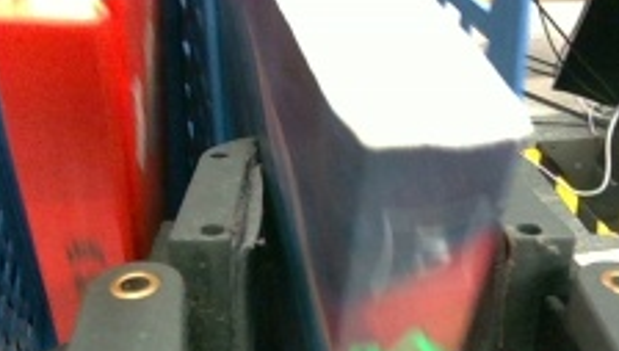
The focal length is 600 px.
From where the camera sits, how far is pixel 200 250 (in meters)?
0.073

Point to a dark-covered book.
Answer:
(360, 89)

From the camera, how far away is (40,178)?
55mm

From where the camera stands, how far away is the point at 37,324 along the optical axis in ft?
0.985

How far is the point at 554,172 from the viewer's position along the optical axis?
1513 millimetres

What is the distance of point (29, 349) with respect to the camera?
0.918 feet

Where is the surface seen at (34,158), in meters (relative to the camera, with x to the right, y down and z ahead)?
(-0.025, -0.002, 0.053)

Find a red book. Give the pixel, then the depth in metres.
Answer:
(75, 89), 0.051 metres

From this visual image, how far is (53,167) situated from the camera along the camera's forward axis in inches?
2.15

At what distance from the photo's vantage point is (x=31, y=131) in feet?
0.169

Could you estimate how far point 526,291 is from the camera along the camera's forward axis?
76 mm
